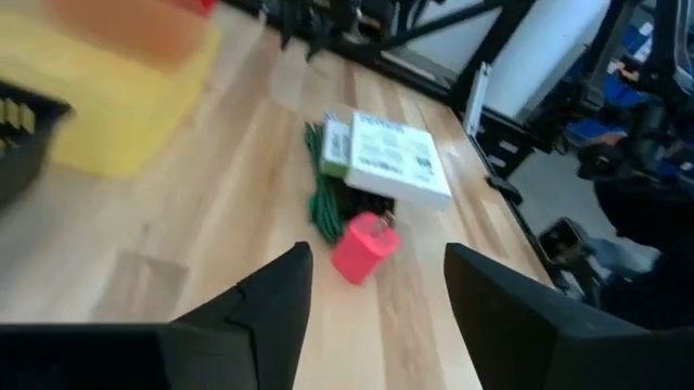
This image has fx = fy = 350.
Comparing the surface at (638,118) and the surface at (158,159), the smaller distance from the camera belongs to the surface at (158,159).
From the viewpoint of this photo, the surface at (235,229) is 25.1 centimeters away.
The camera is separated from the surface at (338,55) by 68.1 centimeters.
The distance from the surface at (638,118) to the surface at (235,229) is 77.8 centimeters.
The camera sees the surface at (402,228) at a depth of 34.4 centimeters.
